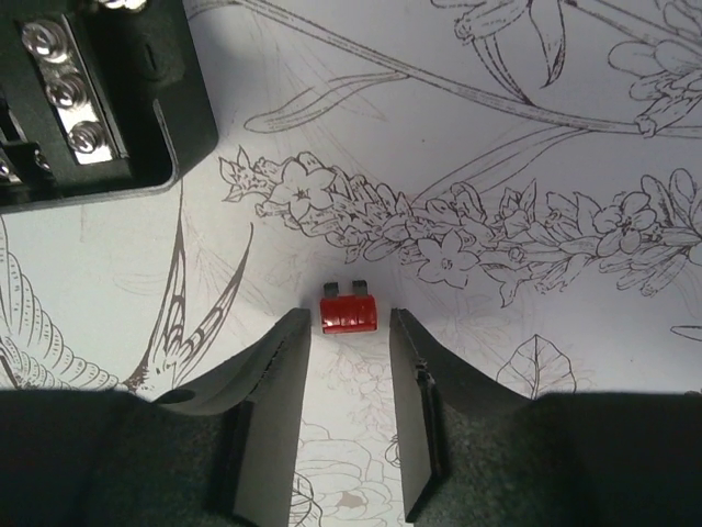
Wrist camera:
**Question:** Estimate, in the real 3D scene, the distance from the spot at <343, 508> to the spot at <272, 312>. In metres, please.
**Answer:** 0.115 metres.

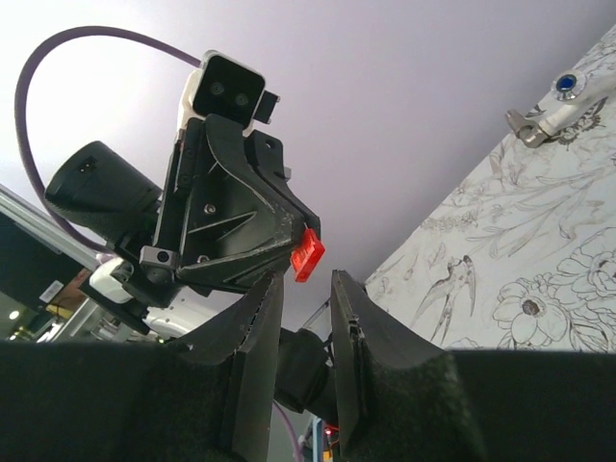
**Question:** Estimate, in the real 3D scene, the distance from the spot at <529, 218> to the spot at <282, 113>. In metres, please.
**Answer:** 0.423 metres.

